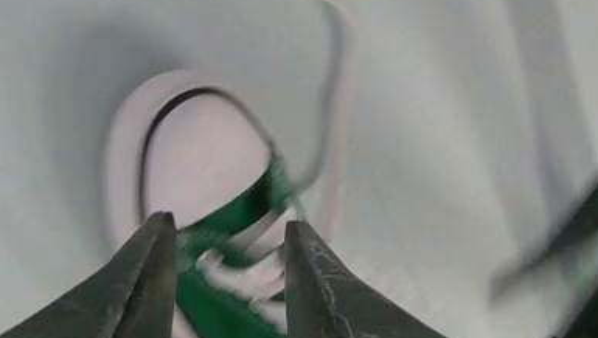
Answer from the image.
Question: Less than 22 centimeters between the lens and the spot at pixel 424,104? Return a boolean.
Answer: false

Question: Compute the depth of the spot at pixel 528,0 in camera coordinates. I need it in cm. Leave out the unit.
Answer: 53.3

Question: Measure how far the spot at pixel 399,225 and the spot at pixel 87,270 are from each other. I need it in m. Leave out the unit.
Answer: 0.221

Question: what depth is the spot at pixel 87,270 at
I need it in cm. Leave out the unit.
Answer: 30.1

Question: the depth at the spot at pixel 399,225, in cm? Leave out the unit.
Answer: 45.0

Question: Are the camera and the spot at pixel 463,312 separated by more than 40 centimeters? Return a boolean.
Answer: true

